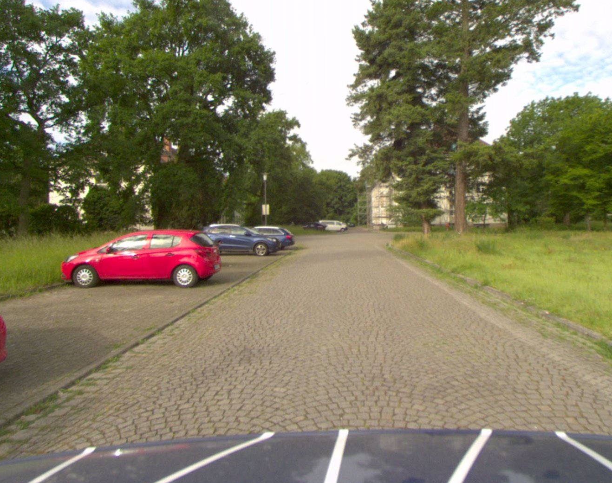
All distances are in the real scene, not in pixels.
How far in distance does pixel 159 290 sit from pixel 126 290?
0.84 metres

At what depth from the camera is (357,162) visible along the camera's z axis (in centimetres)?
3605

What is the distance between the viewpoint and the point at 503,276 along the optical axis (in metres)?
10.9

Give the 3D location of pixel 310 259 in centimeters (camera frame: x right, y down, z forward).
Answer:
(31, 79, 1913)

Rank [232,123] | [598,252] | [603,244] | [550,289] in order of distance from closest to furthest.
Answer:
[550,289]
[598,252]
[603,244]
[232,123]

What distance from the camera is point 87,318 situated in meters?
8.35

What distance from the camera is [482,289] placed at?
9.55 m

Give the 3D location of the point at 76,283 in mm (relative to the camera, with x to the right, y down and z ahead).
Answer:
(-5661, 1020, 11254)

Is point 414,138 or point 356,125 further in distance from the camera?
point 356,125

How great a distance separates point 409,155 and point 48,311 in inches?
1086

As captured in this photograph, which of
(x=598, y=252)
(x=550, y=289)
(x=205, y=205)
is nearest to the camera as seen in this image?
(x=550, y=289)

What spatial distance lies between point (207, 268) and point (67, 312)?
322 cm

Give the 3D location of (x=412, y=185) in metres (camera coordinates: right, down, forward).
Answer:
(8.31, -4.27, 31.52)

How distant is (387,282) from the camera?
11.6 m

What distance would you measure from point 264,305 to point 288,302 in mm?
491

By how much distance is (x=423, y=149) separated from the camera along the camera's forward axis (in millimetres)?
31676

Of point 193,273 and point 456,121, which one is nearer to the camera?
point 193,273

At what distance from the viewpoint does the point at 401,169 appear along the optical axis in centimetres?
3174

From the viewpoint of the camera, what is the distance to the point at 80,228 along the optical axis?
39.9 m

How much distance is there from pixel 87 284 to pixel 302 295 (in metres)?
5.56

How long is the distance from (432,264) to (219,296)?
8.60 m

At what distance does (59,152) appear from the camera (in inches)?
1196

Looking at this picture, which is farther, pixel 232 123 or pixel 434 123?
pixel 232 123
